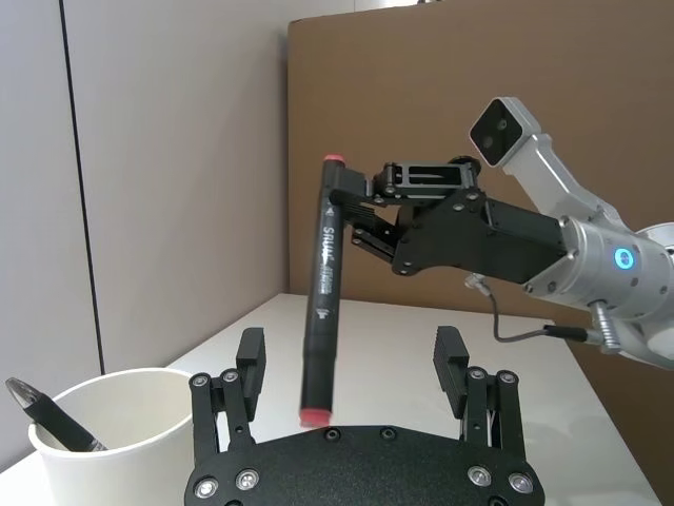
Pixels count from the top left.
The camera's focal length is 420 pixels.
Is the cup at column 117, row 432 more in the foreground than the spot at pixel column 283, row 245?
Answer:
Yes
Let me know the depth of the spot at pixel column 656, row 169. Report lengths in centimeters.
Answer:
62.0 cm
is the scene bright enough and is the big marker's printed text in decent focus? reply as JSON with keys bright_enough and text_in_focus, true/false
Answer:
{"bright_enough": true, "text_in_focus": true}
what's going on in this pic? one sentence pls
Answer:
A silver and black robot arm holds a black marker with red ends above a white table, with a white cup holding another pen at the left and a black gripper in the foreground.
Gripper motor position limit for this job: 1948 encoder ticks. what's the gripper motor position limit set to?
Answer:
The gripper motor position limit is 1948 encoder ticks.
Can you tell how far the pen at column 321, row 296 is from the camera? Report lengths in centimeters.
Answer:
19.3 cm
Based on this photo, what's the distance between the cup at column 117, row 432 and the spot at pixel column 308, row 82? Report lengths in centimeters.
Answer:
67.3 cm
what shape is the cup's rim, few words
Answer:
round, seen as an oval
